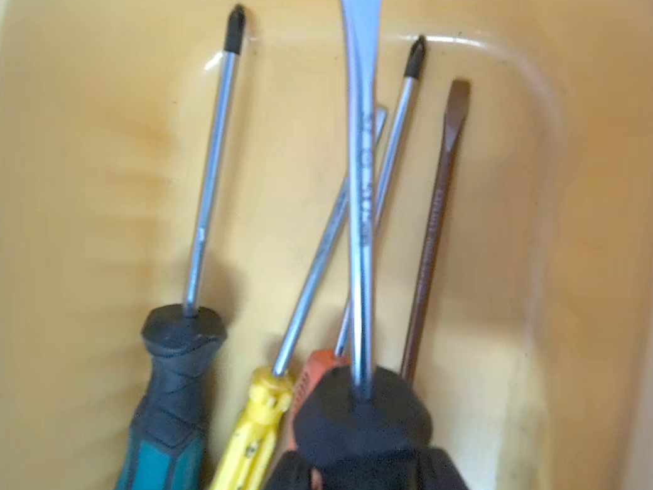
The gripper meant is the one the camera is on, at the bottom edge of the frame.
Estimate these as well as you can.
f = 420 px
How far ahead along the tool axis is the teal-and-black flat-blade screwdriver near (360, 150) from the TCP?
In the gripper's forward direction, the gap from the tips to the teal-and-black flat-blade screwdriver near (360, 150) measures 10 mm.
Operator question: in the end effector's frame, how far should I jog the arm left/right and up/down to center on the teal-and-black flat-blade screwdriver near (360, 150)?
Aligning the claw with the teal-and-black flat-blade screwdriver near (360, 150) in the gripper's own frame takes 2 mm right and 67 mm up.
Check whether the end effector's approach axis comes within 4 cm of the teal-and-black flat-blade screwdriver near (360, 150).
no
